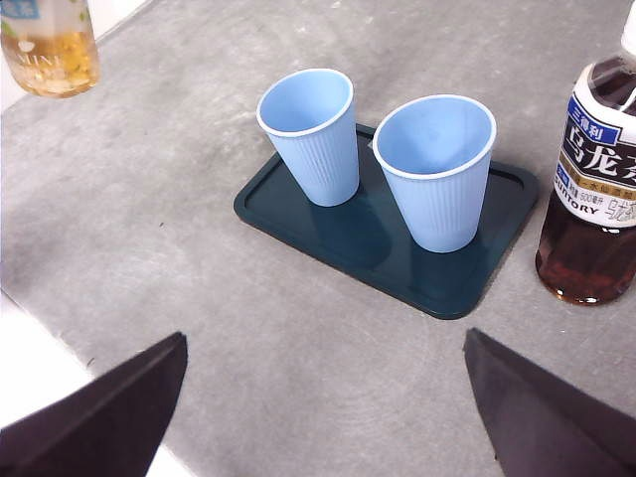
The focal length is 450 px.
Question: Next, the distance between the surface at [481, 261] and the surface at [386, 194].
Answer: 11.4cm

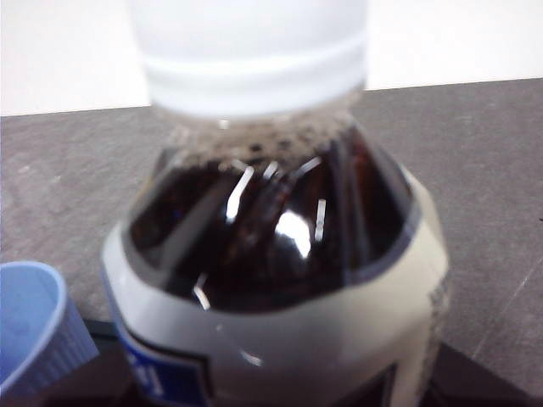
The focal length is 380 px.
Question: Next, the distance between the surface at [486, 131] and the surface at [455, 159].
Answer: 7.0cm

